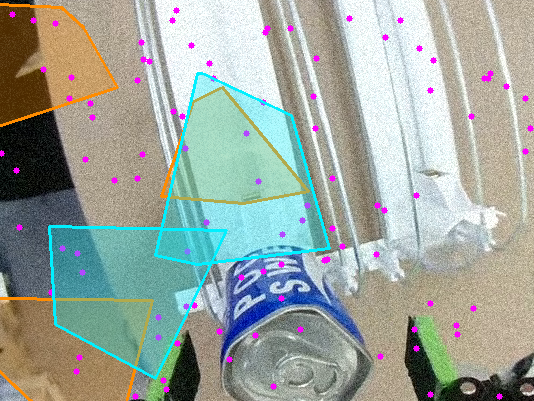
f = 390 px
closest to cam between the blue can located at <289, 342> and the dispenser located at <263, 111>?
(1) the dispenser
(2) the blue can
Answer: (2)
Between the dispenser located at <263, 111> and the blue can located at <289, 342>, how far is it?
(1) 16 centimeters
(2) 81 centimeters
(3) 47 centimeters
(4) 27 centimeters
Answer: (1)
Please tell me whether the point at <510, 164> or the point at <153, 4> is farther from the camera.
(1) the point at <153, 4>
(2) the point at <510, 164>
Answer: (2)
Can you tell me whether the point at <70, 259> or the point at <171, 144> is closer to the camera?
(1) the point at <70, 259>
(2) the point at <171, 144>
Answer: (2)
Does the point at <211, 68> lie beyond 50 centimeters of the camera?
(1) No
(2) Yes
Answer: (1)
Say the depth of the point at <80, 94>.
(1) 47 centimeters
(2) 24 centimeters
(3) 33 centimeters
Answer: (2)
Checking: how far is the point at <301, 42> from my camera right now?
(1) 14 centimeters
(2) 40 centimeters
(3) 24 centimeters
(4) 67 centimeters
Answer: (3)
